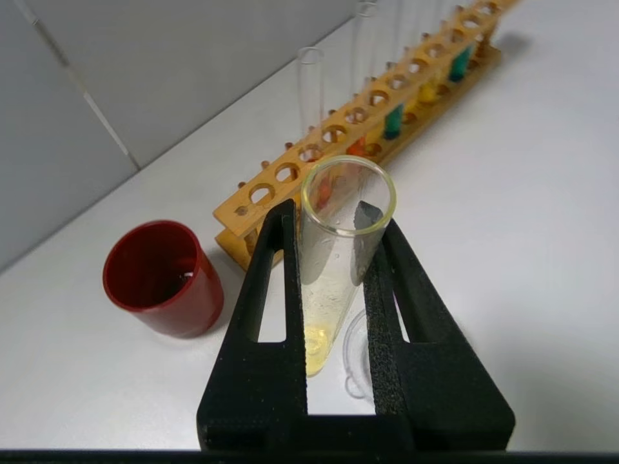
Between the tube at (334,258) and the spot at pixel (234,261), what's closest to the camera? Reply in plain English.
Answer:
The tube at (334,258) is closer.
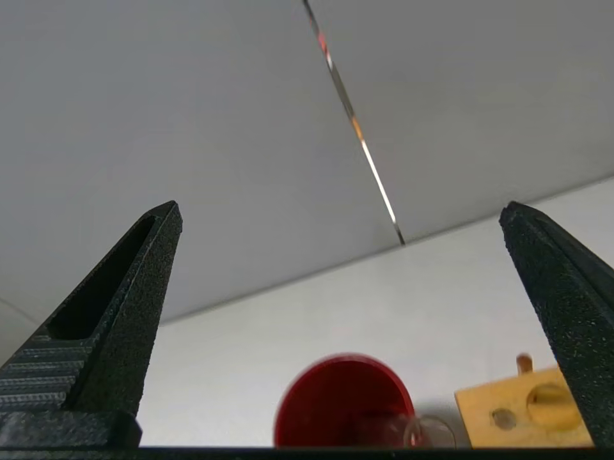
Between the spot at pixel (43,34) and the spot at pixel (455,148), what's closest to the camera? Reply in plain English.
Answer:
The spot at pixel (43,34) is closer.
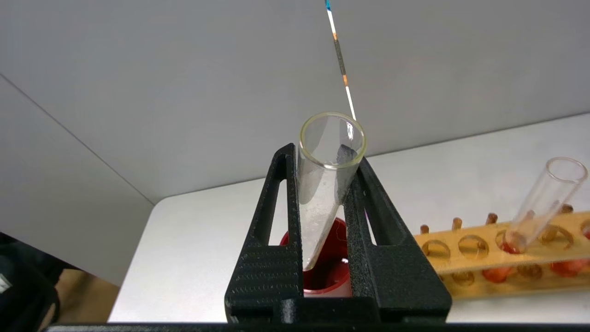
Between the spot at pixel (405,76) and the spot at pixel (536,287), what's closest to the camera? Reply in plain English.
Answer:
The spot at pixel (536,287) is closer.
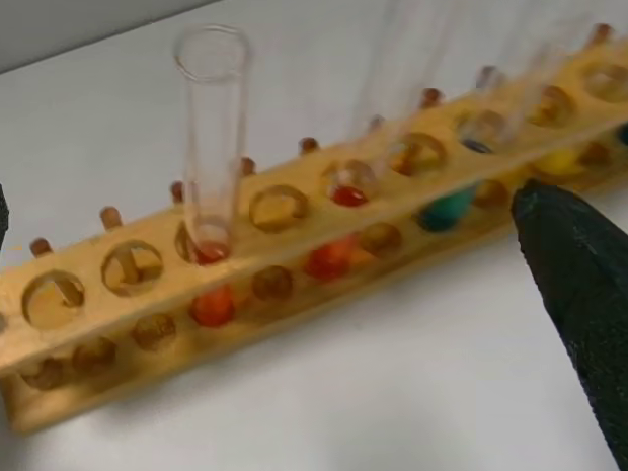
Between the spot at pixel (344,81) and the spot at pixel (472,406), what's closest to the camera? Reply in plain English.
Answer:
The spot at pixel (472,406) is closer.
